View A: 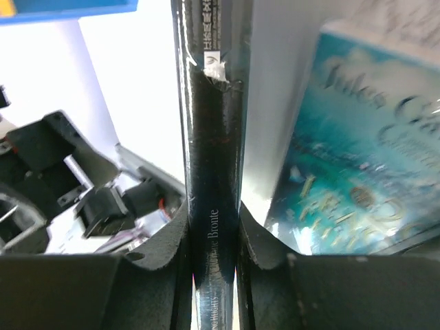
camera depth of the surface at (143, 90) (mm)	428
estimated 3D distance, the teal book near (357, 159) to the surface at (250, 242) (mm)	78
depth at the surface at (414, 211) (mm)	117
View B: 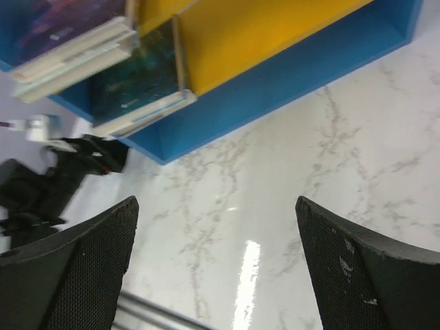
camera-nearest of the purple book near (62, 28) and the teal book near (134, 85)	purple book
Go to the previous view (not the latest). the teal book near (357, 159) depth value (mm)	131
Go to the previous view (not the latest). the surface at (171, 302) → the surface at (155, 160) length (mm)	459
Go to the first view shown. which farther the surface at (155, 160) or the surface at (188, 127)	surface at (155, 160)
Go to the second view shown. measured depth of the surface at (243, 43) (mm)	413
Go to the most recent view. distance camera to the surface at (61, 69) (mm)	266
